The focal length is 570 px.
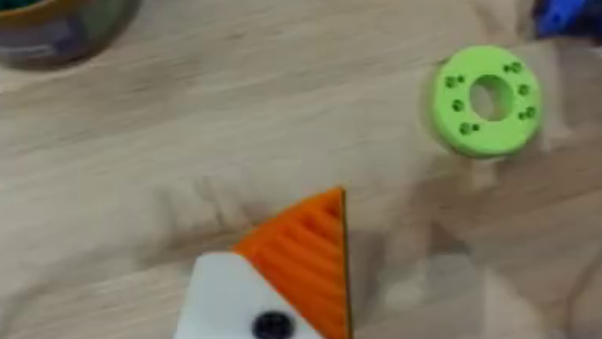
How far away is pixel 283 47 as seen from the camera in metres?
0.446

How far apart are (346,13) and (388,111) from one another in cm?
8.7

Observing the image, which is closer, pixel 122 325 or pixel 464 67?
pixel 122 325

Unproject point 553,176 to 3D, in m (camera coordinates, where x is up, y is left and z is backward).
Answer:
(-0.006, -0.205, -0.445)

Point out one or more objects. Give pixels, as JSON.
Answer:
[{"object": "ring", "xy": [486, 103]}]

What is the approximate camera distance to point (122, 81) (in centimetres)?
42.8

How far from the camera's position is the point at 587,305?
1.398 ft

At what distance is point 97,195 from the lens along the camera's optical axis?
1.341 ft

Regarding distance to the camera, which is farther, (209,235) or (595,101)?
(595,101)

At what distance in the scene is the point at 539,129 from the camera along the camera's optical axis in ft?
1.485

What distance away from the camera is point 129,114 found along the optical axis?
42.4 centimetres

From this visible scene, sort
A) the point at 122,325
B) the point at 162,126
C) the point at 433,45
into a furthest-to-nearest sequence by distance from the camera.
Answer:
the point at 433,45, the point at 162,126, the point at 122,325

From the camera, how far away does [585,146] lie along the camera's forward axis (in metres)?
0.454

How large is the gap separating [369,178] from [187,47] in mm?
169

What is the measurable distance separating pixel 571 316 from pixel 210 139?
30.9cm

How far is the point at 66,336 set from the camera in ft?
1.271

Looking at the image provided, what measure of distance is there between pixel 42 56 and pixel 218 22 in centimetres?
12.5

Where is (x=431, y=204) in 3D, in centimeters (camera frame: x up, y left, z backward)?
(-2.7, -10.1, -43.1)
